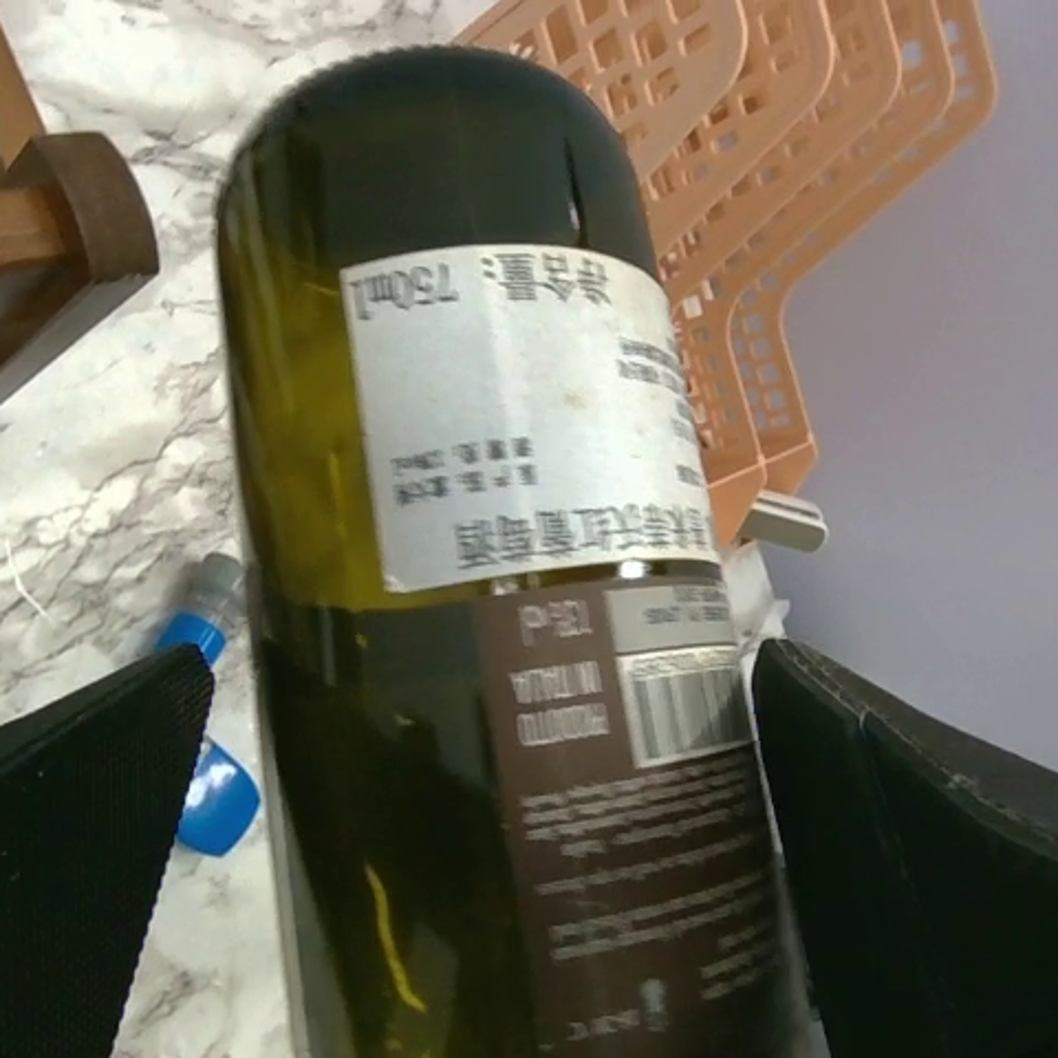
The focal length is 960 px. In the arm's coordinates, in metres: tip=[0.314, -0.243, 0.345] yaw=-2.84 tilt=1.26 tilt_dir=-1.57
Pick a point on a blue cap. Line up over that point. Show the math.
Blue cap: pixel (221, 794)
Spot straight below the gripper: (478, 660)
Offset right in the picture ≈ 0.117 m, after correcting for the viewing angle (in raw pixels, the point is left of the landing spot)
Offset up in the picture ≈ -0.018 m
Picture right, in the arm's axes = (cos(yaw), sin(yaw)) = (cos(-2.84), sin(-2.84)) = (-0.955, -0.297)
Picture up, in the arm's axes = (-sin(yaw), cos(yaw)) = (0.297, -0.955)
Move = offset right × picture right + offset up × picture up = 0.117 × (-0.955, -0.297) + (-0.018) × (0.297, -0.955) = (-0.117, -0.018) m
Goal = tip + move = (0.314, -0.243) + (-0.117, -0.018) = (0.197, -0.261) m
Distance to move = √((-0.117)² + (-0.018)²) = 0.118 m
Lined up already (within 0.02 m)? 0.118 ≥ 0.02, so no
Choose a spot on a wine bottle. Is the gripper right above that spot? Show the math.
Wine bottle: pixel (525, 860)
Spot straight below the gripper: (478, 660)
Offset right in the picture ≈ -0.019 m, after correcting for the viewing angle (in raw pixels, the point is right of the landing spot)
Offset up in the picture ≈ -0.028 m
Picture right, in the arm's axes = (cos(yaw), sin(yaw)) = (cos(-2.84), sin(-2.84)) = (-0.955, -0.297)
Picture up, in the arm's axes = (-sin(yaw), cos(yaw)) = (0.297, -0.955)
Move = offset right × picture right + offset up × picture up = -0.019 × (-0.955, -0.297) + (-0.028) × (0.297, -0.955) = (0.010, 0.032) m
Goal = tip + move = (0.314, -0.243) + (0.010, 0.032) = (0.324, -0.211) m
Distance to move = √(0.010² + 0.032²) = 0.034 m
Lined up (within 0.02 m)? 0.034 ≥ 0.02, so no
